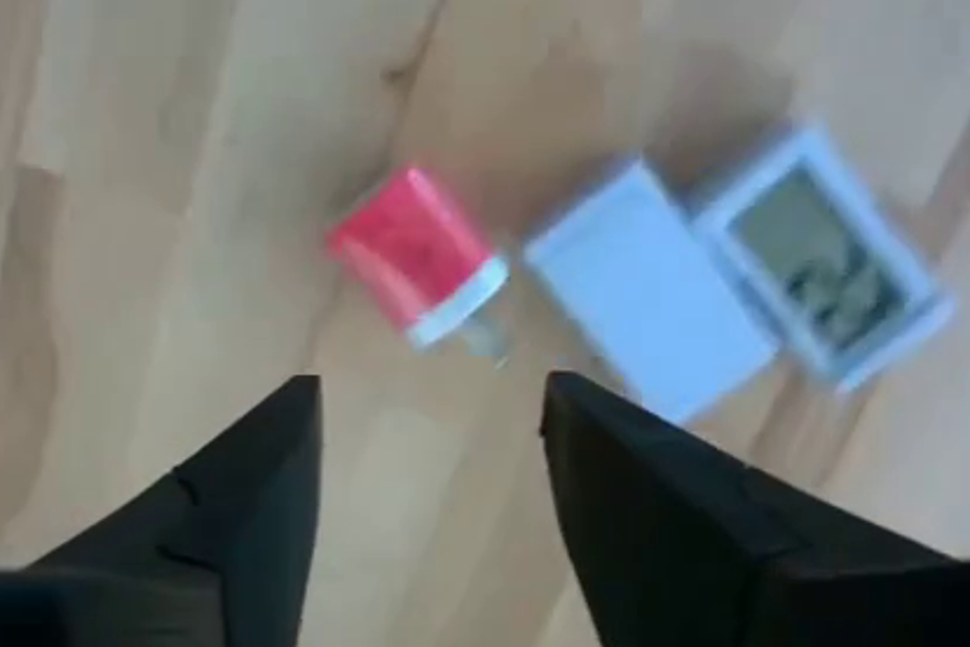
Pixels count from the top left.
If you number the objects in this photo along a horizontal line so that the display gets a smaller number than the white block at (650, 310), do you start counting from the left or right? right
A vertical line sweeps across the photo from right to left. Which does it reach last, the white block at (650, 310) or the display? the white block
